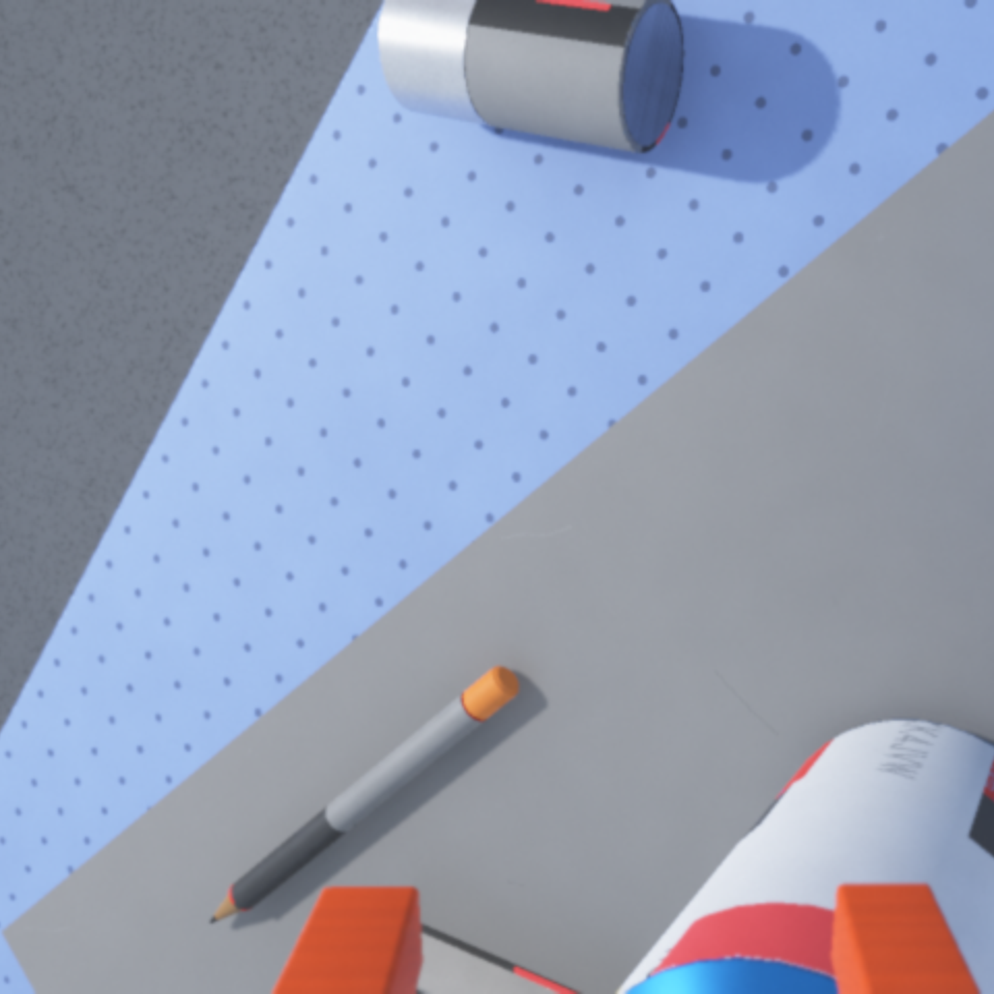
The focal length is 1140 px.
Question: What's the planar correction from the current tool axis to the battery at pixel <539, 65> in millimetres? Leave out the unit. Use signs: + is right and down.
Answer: [-18, -89]

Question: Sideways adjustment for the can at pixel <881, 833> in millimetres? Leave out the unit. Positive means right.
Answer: +42

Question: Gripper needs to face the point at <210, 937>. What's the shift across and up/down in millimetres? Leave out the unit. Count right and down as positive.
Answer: [-128, +156]

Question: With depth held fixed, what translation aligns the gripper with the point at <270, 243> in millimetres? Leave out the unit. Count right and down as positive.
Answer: [-98, -46]

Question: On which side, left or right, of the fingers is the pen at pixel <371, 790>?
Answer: left

